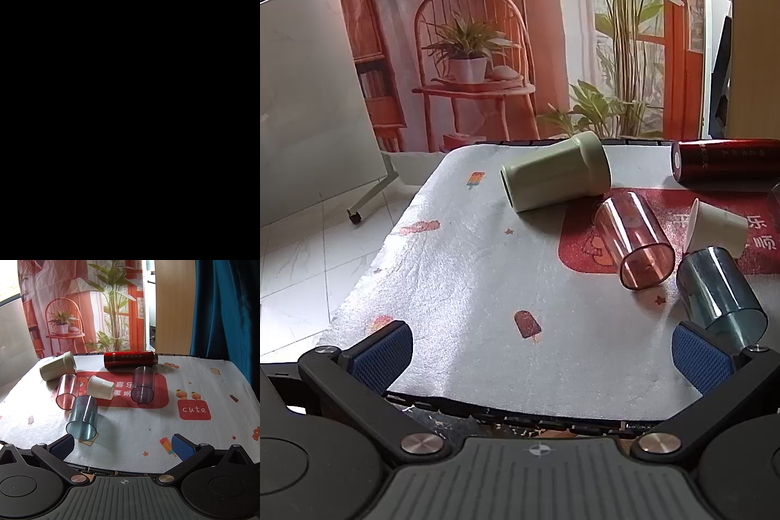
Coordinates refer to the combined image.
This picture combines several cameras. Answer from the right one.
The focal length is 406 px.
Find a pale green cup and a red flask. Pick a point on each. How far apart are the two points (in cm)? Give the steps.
Pale green cup: at (556, 173), depth ≈ 52.3 cm
Red flask: at (730, 163), depth ≈ 54.2 cm
Offset across the image ≈ 25.9 cm
Depth offset = 54.2 - 52.3 = 1.9 cm
Straight-line distance = √(offset across the image² + depth offset²) = √(25.9² + 1.9²) = 26.0 cm
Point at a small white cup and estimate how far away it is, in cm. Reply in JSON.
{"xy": [715, 228], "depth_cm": 41.6}
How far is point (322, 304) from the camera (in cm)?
118.1
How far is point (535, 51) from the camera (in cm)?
109.7
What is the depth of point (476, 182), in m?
0.644
